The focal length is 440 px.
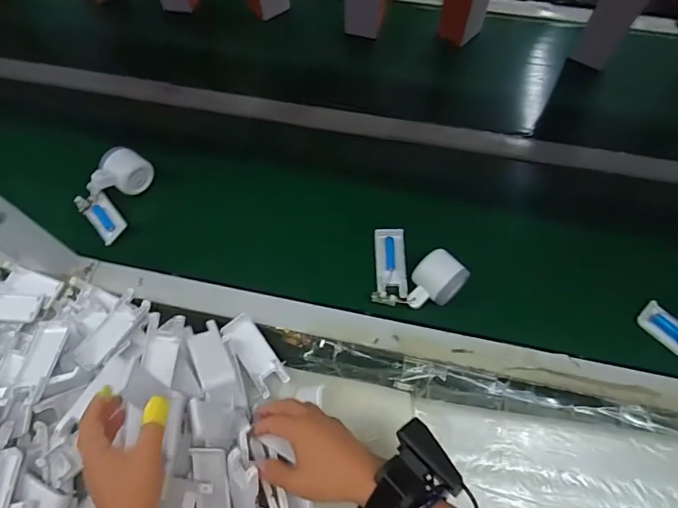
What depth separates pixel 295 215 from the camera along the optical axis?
89.3 centimetres

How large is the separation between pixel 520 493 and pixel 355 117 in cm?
65.5

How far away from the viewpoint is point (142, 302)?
0.575 meters

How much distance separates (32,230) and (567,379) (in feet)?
2.235

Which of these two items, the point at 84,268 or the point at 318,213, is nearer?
the point at 84,268

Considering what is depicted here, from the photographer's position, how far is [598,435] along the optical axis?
510 millimetres

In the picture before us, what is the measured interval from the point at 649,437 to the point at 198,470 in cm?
51.0

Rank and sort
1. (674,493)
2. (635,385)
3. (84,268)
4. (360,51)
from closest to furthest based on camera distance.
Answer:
(674,493)
(635,385)
(84,268)
(360,51)

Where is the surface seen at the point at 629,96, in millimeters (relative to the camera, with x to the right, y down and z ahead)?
(614, -333, 931)

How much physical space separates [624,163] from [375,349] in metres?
0.496

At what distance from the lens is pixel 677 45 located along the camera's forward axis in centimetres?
82.8

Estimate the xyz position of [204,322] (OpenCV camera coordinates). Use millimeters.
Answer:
(-175, 89, 573)

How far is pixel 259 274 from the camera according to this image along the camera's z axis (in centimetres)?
86.5

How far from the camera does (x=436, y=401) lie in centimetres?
53.6

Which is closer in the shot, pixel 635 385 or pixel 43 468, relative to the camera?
pixel 43 468

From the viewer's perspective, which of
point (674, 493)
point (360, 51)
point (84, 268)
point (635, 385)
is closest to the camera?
point (674, 493)

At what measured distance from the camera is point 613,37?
72.8 centimetres

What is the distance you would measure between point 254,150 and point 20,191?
563mm

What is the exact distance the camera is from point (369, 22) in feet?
2.666

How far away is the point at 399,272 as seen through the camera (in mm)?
611

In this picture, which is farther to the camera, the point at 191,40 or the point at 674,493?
the point at 191,40

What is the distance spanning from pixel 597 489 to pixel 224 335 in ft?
1.516

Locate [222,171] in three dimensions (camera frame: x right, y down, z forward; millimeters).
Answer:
(-233, -166, 884)
